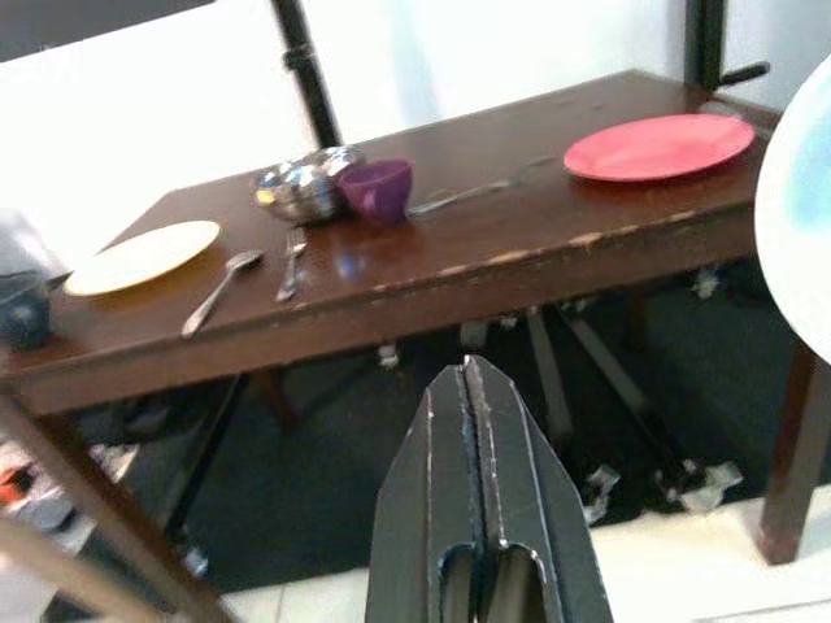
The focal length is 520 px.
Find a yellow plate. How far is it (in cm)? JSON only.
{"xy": [142, 256], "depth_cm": 74.6}
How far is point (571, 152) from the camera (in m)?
0.65
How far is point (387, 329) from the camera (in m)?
0.52
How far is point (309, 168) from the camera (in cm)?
71.1
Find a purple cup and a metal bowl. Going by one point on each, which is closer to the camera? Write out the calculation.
Purple cup: pixel (377, 190), depth ≈ 61.2 cm
Metal bowl: pixel (301, 190), depth ≈ 68.5 cm
Compare the depths: 61.2 < 68.5
Closer to the camera: purple cup
